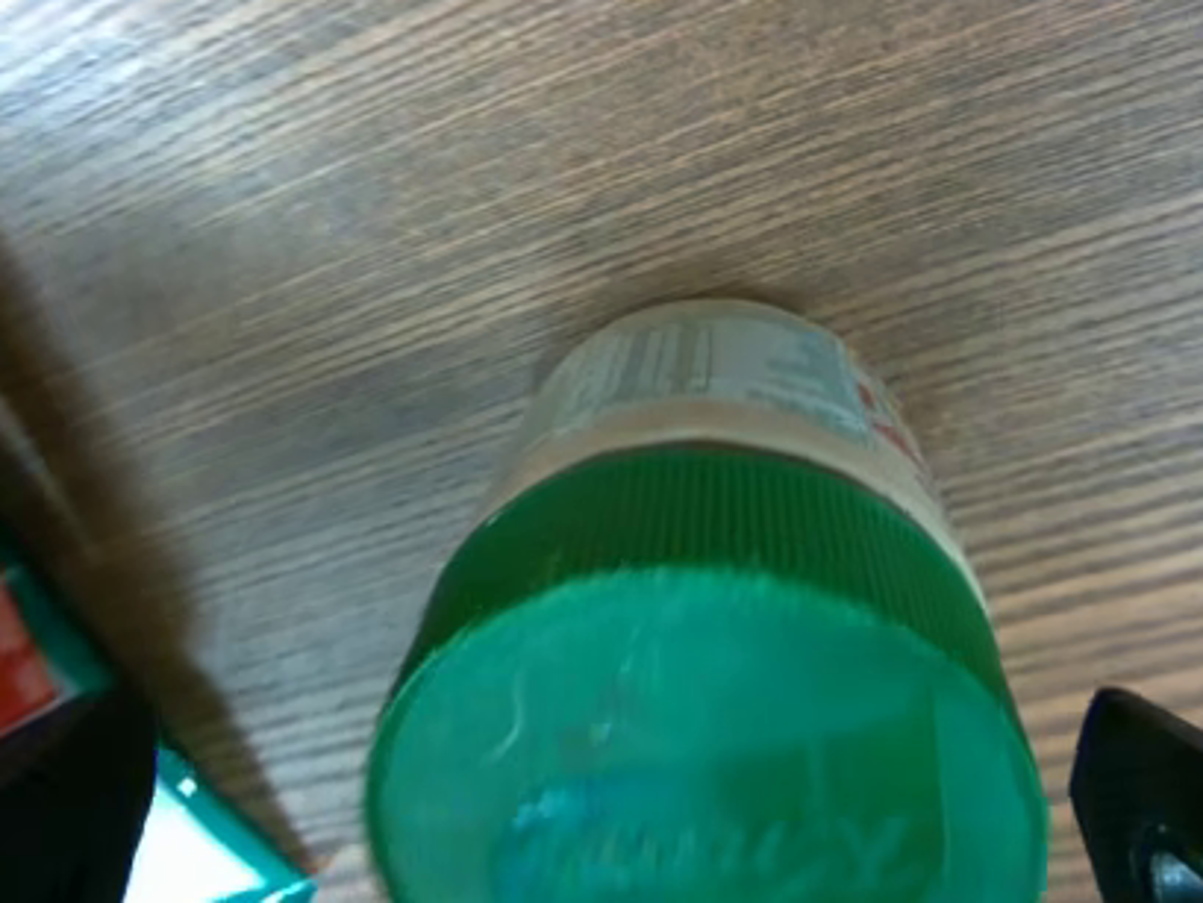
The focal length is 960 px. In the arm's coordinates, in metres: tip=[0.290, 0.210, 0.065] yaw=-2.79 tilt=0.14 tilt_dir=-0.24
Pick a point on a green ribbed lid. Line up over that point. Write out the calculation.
Green ribbed lid: at (698, 733)
Spot straight below the gripper: (612, 733)
Error right in the picture ≈ 0.009 m
Error up in the picture ≈ 0.007 m
Picture right, in the arm's axes = (cos(yaw), sin(yaw)) = (cos(-2.79), sin(-2.79)) = (-0.939, -0.344)
Picture up, in the arm's axes = (-sin(yaw), cos(yaw)) = (0.344, -0.939)
Move = error right × picture right + error up × picture up = 0.009 × (-0.939, -0.344) + 0.007 × (0.344, -0.939) = (-0.006, -0.010) m
New position = tip + move = (0.290, 0.210) + (-0.006, -0.010) = (0.284, 0.200) m
Distance to move = √((-0.006)² + (-0.010)²) = 0.012 m
Lined up before the move (within 0.02 m)? 0.012 < 0.02, so yes
